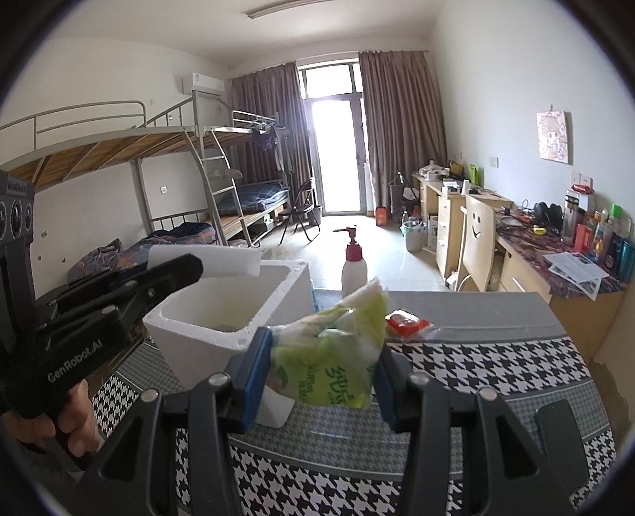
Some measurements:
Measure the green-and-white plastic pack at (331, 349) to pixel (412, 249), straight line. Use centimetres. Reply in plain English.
In the real scene, the green-and-white plastic pack at (331, 349) and pixel (412, 249) are separated by 260.6 cm, point to point.

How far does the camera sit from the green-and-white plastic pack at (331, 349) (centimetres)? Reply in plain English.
The green-and-white plastic pack at (331, 349) has a depth from the camera of 9.5 cm.

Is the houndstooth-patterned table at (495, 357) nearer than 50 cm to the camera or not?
yes

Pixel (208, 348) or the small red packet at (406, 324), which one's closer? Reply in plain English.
Comparing how far the small red packet at (406, 324) and pixel (208, 348) are from the camera, the nearer is pixel (208, 348).

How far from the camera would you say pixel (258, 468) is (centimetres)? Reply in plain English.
In camera coordinates, pixel (258, 468) has a depth of 21.3 cm.

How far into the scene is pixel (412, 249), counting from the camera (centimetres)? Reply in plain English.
Relative to the camera, pixel (412, 249) sits at a depth of 248.2 cm.

